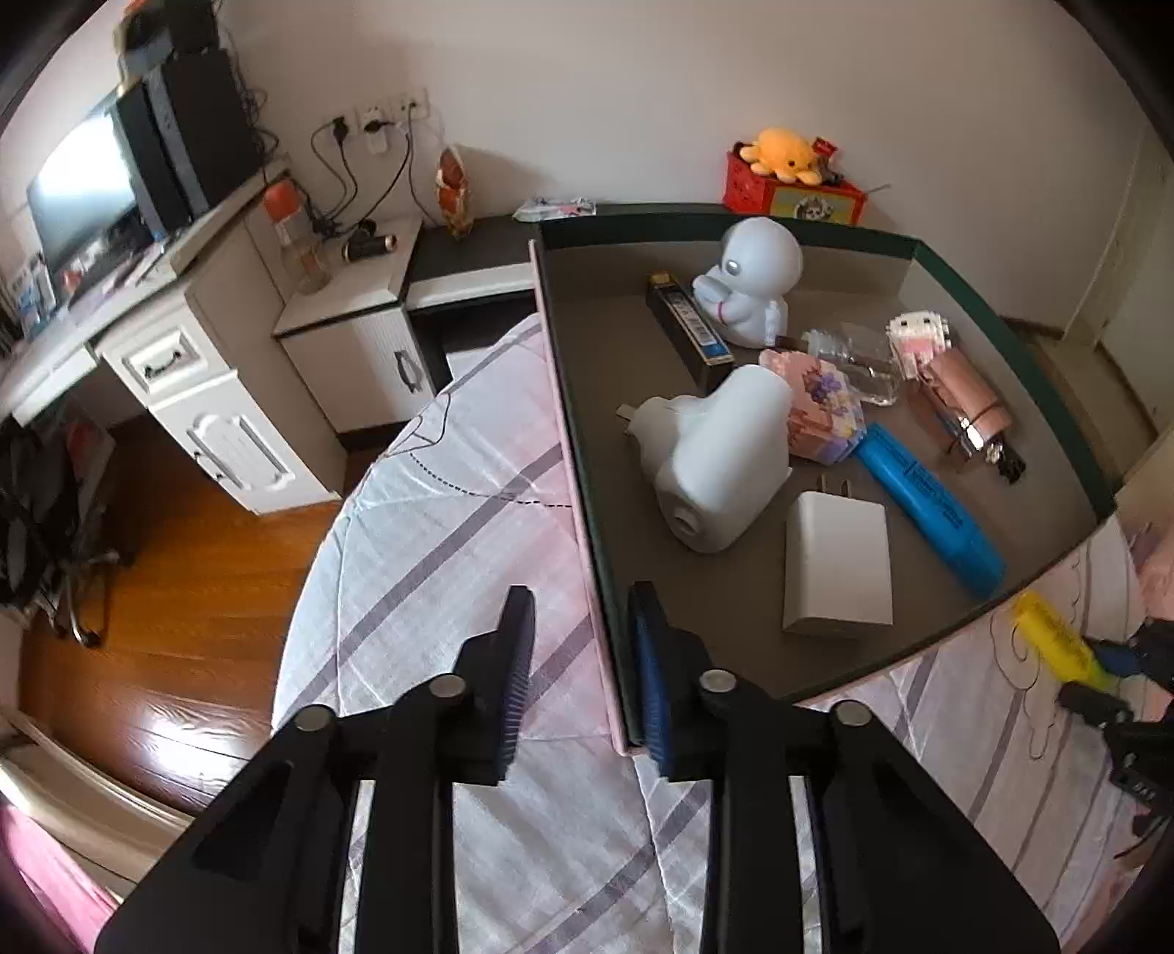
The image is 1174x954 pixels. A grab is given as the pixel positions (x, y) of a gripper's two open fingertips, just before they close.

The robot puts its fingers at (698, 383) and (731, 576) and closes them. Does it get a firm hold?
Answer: Yes

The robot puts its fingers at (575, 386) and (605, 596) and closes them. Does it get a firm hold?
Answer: No

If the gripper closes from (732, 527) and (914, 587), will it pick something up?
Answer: No

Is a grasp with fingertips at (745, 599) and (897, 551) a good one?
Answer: Yes

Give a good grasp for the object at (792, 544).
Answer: [[823, 487], [834, 671]]

